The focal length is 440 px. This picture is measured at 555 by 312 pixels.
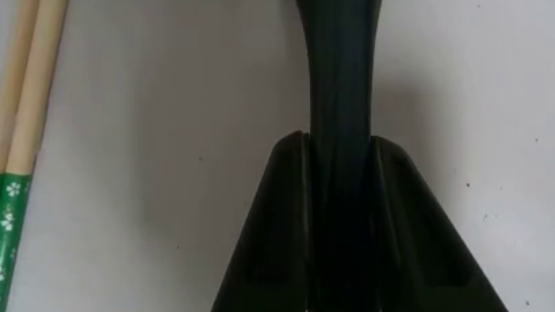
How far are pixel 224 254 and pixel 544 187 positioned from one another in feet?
0.394

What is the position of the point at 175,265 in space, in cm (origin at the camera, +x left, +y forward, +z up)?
(3.7, 16.5, -4.0)

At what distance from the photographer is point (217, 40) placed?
6.27 inches

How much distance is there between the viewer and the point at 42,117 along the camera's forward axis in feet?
0.527

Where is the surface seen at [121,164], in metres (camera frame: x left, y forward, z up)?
(0.057, 0.165, -0.003)

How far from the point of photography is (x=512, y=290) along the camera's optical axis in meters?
0.157

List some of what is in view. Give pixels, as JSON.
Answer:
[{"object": "black utensil", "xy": [340, 54]}]

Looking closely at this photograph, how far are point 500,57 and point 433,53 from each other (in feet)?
0.079

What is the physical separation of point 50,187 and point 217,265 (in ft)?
0.216

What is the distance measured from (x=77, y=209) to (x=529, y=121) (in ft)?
0.549

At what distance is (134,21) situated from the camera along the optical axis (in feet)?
0.527

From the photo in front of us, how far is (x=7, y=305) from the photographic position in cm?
16.2

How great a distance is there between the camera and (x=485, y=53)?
153 millimetres

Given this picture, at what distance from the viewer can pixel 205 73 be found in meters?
0.161

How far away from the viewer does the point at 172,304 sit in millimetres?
165
